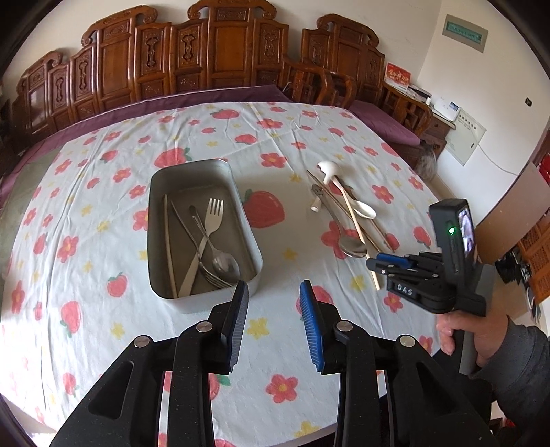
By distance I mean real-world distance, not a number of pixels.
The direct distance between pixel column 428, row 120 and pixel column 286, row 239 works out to 52.5 inches.
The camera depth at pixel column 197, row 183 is 12.9 inches.
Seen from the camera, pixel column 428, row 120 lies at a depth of 36.0 inches.
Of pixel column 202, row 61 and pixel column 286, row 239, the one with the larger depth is pixel column 202, row 61.
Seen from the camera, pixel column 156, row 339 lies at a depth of 7.6 inches.
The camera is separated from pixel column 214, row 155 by 15.6 inches.
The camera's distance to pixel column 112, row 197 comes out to 11.8 inches.
